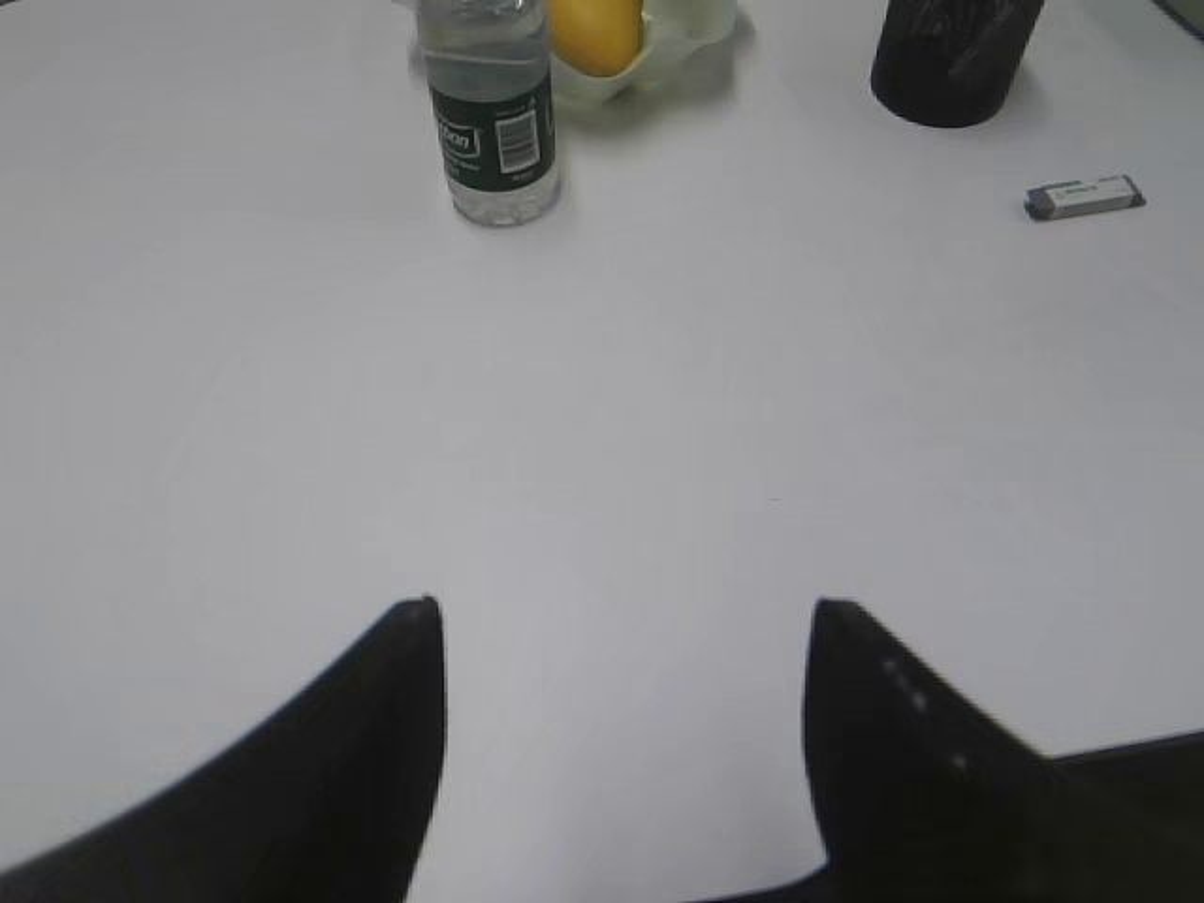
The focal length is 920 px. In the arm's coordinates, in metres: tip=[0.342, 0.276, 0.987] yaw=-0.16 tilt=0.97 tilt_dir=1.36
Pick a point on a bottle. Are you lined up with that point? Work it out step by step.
Bottle: pixel (486, 55)
Spot straight below the gripper: below the picture
Error right in the picture ~ -0.048 m
Error up in the picture ~ 0.311 m
Picture right, in the arm's axes = (cos(yaw), sin(yaw)) = (cos(-0.16), sin(-0.16)) = (0.987, -0.159)
Picture up, in the arm's axes = (-sin(yaw), cos(yaw)) = (0.159, 0.987)
Move = error right * picture right + error up * picture up = -0.048 * (0.987, -0.159) + 0.311 * (0.159, 0.987) = (0.002, 0.315) m
New position = tip + move = (0.342, 0.276) + (0.002, 0.315) = (0.344, 0.591) m
Length of the move = sqrt(0.002**2 + 0.315**2) = 0.315 m
Lined up (within 0.02 m)? 0.315 >= 0.02, so no
